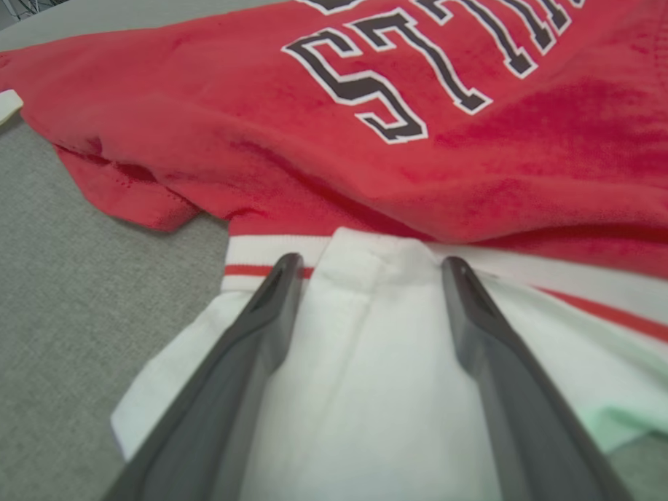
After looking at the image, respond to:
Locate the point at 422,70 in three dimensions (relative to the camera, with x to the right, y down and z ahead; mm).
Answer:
(36, -74, 144)

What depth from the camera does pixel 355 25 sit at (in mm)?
158

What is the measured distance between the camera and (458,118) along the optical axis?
13.6cm

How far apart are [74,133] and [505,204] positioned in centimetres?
17.8

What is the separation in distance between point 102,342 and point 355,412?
82 mm

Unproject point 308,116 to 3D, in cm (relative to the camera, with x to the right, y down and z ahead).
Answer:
(-1.0, -5.2, 14.0)

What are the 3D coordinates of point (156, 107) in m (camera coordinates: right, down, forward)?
(-0.069, -0.056, 0.148)

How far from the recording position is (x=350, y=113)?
139mm

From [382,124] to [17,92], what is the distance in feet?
0.710

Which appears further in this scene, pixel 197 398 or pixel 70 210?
pixel 70 210

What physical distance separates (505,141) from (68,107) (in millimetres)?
201

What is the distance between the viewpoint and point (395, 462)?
0.277 ft

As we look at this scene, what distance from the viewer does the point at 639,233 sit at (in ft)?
0.293

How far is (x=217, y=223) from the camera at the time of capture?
0.457ft

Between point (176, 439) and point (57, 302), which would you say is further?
point (57, 302)

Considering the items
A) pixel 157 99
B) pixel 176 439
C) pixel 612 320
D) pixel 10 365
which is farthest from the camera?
pixel 157 99

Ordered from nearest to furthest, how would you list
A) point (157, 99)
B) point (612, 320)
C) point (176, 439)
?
point (176, 439)
point (612, 320)
point (157, 99)

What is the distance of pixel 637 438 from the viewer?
7.8 centimetres

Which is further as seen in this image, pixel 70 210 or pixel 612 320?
pixel 70 210

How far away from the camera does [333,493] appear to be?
0.082 meters

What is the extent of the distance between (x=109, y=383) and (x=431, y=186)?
0.361 feet

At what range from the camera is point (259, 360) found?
78mm

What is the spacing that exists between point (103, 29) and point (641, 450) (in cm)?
40.1
